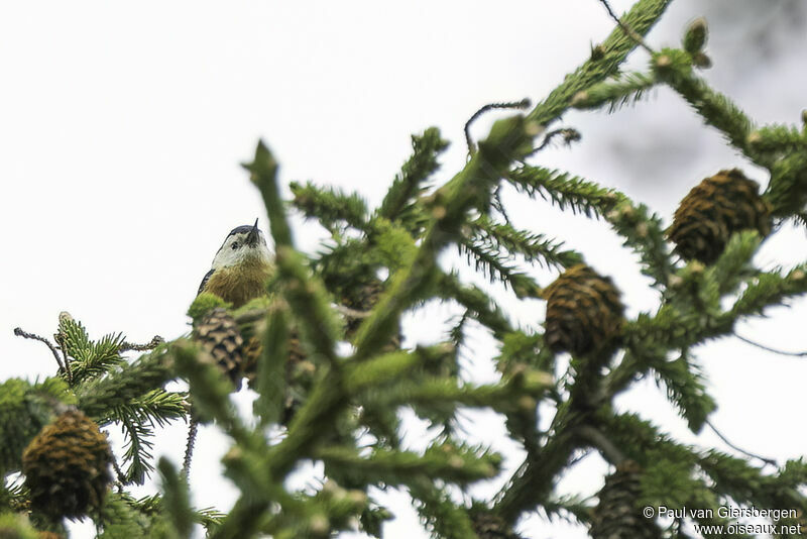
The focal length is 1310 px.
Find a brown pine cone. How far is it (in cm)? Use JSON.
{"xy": [717, 215], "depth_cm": 64.0}
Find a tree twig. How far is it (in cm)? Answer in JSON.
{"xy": [485, 109], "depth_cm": 74.8}
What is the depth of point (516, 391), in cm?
46.4
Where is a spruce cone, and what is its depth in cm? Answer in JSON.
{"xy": [68, 466], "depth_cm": 57.9}
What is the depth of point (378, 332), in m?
0.483
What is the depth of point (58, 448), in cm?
58.1
